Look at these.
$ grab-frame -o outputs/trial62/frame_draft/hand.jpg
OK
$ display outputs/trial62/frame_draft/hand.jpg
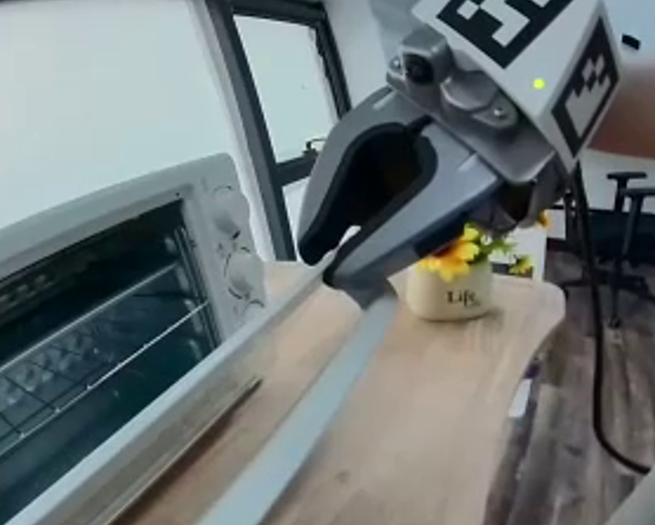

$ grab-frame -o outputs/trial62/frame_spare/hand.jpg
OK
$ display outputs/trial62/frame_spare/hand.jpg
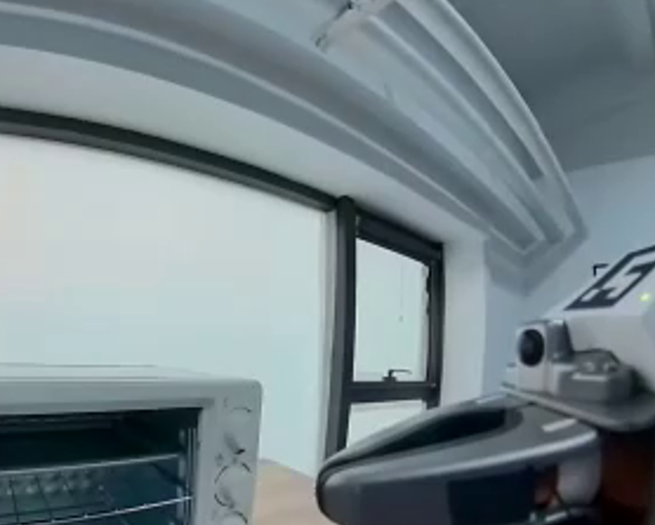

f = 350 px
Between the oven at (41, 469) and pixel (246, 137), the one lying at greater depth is pixel (246, 137).
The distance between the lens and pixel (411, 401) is 203.2 cm.
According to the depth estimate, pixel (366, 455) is 15.9 cm from the camera.
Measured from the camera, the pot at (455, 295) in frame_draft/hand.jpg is 52.4 cm away.
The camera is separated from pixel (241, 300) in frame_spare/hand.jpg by 135.4 cm.
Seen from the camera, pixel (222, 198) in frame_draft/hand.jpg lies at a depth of 34.6 cm.
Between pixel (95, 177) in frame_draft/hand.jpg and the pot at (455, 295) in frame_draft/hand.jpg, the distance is 103.0 cm.
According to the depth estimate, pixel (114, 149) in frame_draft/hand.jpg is 103.2 cm from the camera.
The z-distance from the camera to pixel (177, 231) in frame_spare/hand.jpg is 121.0 cm.
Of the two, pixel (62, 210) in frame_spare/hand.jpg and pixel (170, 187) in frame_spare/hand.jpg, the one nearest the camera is pixel (62, 210) in frame_spare/hand.jpg.
